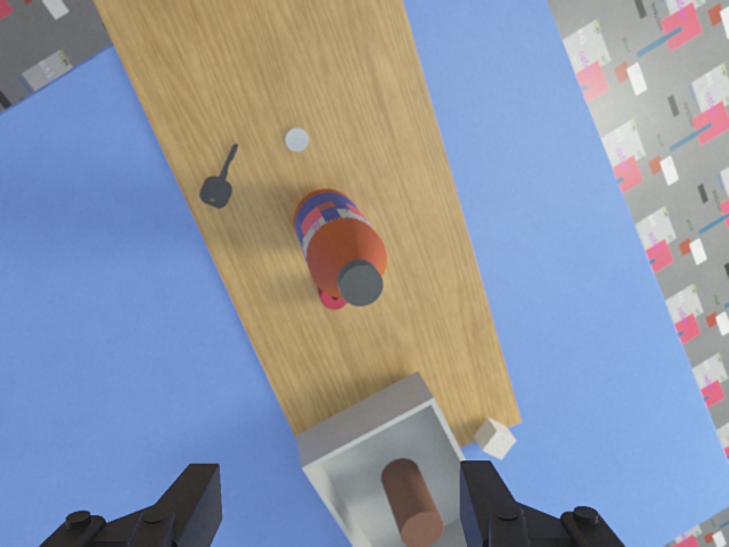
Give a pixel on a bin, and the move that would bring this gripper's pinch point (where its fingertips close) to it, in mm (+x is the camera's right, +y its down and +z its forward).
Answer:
[367,462], offset (9, 150, 536)

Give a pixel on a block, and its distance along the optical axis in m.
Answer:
[494,438], 0.683 m

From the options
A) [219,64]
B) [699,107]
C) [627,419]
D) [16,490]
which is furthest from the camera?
[699,107]

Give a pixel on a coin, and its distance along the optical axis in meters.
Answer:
(296,139), 0.562 meters

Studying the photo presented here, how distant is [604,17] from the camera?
3.952ft

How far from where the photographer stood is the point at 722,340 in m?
1.52

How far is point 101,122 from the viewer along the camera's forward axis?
0.53 meters

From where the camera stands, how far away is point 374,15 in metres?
0.54

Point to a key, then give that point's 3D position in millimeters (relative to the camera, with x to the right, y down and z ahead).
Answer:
(219, 185), at (-126, -77, 561)

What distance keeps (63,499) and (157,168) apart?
34.9cm

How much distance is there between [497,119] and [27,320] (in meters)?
0.46

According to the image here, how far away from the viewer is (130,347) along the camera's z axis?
0.60 meters

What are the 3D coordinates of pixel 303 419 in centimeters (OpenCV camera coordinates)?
(-6.2, 15.0, 66.1)

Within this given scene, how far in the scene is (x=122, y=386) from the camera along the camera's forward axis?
2.009 ft

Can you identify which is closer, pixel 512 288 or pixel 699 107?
pixel 512 288

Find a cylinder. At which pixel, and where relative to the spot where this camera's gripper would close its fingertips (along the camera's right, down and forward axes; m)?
(411, 504), offset (0.052, 0.173, 0.475)

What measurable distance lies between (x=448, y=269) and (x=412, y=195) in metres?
0.09

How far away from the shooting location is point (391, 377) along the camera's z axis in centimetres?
66.5

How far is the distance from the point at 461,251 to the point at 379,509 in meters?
0.31

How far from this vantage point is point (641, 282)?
0.69 meters

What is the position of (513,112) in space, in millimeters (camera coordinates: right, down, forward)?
(138, -149, 598)

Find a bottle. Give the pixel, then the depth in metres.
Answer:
(341, 247), 0.458 metres

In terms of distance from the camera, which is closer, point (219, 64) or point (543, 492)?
point (219, 64)
